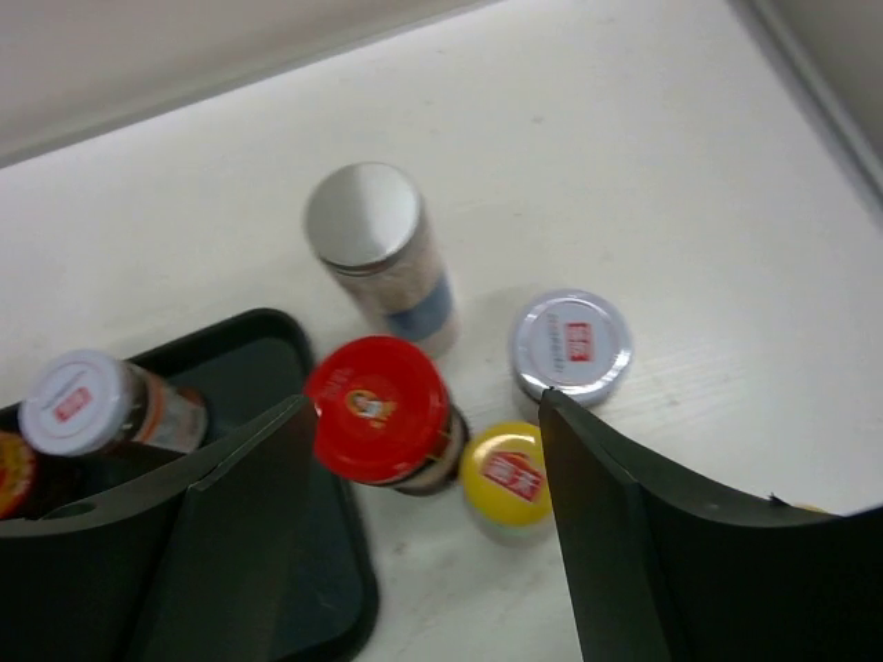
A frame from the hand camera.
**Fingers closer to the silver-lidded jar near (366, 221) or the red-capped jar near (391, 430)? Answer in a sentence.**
From the fingertips, the nearer of the red-capped jar near (391, 430) and the silver-lidded jar near (366, 221) is the red-capped jar.

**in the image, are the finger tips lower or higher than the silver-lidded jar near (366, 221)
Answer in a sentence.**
The finger tips are lower in the image.

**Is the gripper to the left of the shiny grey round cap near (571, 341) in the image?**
Yes.

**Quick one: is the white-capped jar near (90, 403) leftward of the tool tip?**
Yes.

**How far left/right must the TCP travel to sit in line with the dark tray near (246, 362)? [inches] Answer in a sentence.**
Lining my fingers up with the dark tray takes a sideways move of 5.6 inches to the left.

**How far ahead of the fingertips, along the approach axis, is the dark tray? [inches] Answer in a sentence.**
The gripper's remaining advance to be level with the dark tray is 6.5 inches.

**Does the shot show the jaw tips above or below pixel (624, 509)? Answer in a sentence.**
In the shot, the jaw tips are above pixel (624, 509).

